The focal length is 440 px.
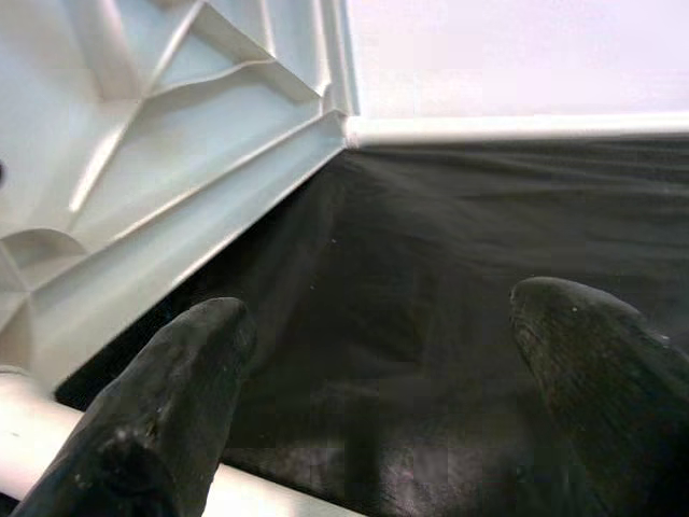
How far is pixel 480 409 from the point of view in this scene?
19.1 centimetres

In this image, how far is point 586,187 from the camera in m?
0.394

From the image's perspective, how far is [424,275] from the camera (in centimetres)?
29.3

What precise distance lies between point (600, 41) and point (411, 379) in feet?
1.390

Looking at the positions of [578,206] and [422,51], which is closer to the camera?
[578,206]

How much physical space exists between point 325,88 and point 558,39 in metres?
0.273

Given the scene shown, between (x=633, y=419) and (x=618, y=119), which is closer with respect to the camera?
(x=633, y=419)

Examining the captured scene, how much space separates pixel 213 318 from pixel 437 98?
0.508 meters

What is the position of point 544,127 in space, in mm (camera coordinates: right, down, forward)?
(226, -143, 491)

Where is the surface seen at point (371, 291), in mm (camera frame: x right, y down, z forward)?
(18, 24, 283)

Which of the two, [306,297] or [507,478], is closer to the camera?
[507,478]

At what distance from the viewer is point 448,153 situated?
20.51 inches

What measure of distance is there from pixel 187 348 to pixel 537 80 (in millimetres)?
513

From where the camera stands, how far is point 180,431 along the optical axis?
6.3 centimetres

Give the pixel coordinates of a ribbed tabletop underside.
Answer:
(141, 162)

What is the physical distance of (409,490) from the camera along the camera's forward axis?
0.541 ft

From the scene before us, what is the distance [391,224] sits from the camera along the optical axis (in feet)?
1.221

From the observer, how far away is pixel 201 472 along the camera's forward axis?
0.069 meters
